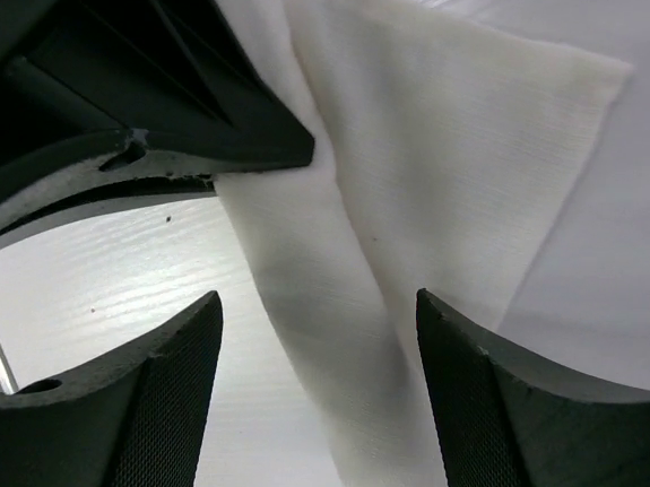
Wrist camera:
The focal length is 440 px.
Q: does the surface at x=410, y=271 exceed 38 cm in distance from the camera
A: nope
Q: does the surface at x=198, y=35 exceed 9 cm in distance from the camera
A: yep
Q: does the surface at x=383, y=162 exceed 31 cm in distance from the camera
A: nope
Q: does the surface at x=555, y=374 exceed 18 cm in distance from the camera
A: nope
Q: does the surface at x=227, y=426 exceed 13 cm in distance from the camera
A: yep
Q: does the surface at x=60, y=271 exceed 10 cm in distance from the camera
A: yep
